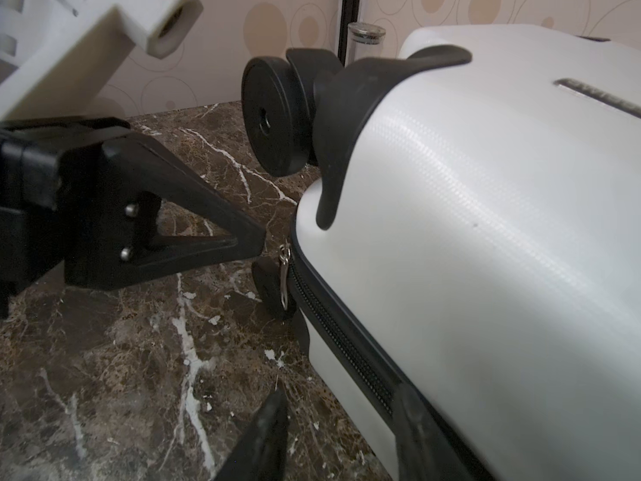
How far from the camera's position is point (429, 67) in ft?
0.37

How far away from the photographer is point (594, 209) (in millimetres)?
72

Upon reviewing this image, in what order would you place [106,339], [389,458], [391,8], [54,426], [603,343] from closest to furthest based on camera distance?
1. [603,343]
2. [389,458]
3. [54,426]
4. [106,339]
5. [391,8]

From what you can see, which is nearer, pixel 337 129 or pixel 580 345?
pixel 580 345

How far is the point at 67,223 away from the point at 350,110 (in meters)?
0.12

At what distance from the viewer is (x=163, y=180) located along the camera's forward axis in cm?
13.4

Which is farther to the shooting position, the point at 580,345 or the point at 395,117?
the point at 395,117

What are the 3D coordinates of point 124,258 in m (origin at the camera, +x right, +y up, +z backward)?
(-0.089, -0.008, -0.139)

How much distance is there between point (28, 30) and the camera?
0.12m

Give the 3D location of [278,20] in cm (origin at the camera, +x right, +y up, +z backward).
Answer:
(-9.1, 45.0, -63.7)

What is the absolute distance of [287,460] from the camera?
212mm

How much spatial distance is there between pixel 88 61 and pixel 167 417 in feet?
0.72

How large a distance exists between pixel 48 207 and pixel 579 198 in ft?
0.55

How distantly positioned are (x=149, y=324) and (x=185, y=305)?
0.105ft

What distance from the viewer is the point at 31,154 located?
10.1cm

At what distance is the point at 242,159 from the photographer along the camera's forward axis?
18.51 inches

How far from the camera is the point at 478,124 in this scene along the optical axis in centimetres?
9.0

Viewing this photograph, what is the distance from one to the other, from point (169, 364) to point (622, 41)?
2.116 ft

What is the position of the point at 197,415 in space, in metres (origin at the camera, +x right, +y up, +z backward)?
(-0.093, -0.124, -0.229)

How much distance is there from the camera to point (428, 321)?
0.10 meters

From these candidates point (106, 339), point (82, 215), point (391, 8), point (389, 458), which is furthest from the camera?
point (391, 8)

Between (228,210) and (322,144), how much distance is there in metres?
0.06

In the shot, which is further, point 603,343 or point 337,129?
point 337,129
